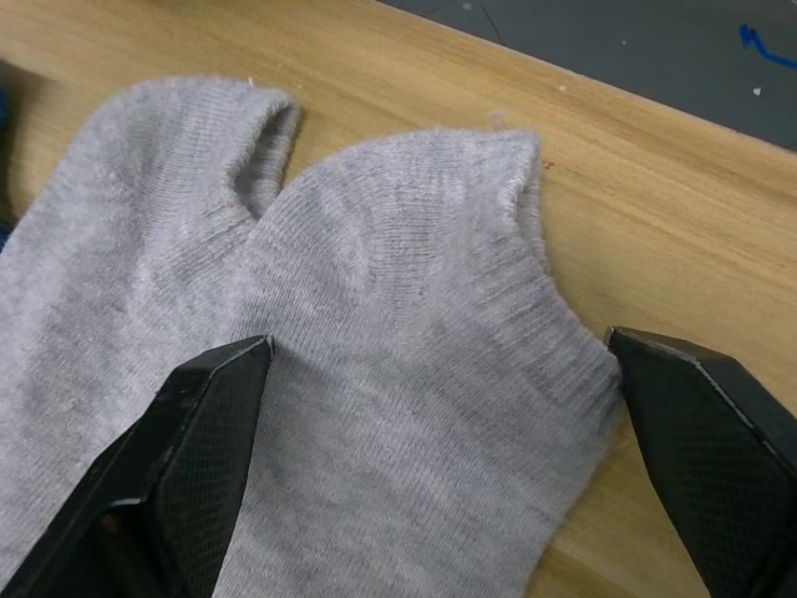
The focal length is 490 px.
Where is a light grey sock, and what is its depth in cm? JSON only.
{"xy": [441, 398], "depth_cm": 9.7}
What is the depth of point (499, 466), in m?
0.094
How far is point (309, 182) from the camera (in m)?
0.112
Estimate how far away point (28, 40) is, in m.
0.149
